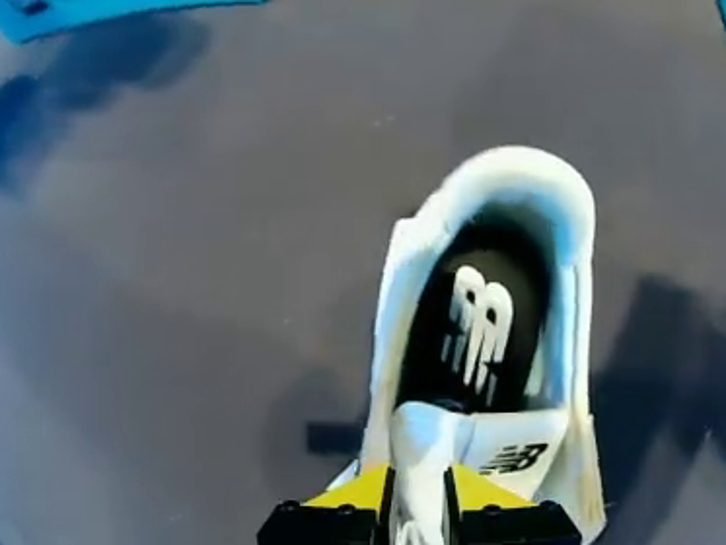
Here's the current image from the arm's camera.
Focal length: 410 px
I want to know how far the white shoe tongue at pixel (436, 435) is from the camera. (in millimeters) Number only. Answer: 113
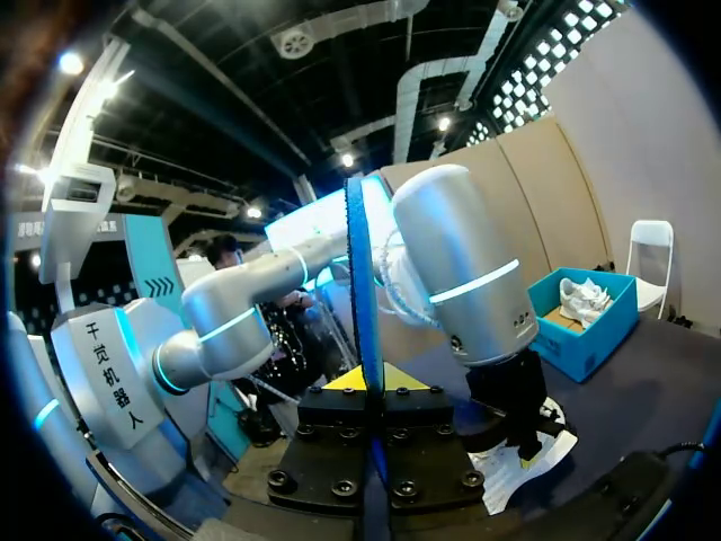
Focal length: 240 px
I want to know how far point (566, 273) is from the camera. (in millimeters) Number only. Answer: 661
